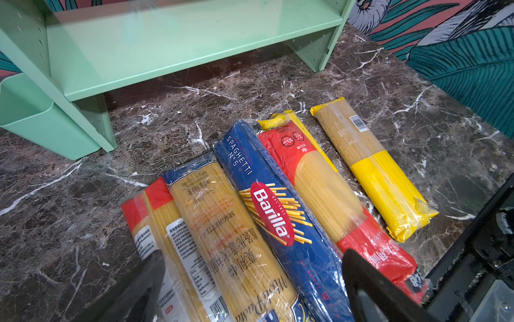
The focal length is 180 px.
Which side, right or left, should the arm veer to avoid clipping the red-ended pack at (150, 217)?
(A) left (B) right
(B)
Poking the yellow-wrapped pack at (375, 172) so it moves away from the image's vertical centre line: right or left side?
(A) right (B) left
(B)
Copying the photo's arrangement of the yellow-wrapped pack at (375, 172) and the red-ended pack at (150, 217) onto a shelf, which side would the red-ended pack at (150, 217) occupy, left or right?
(A) right (B) left
(B)
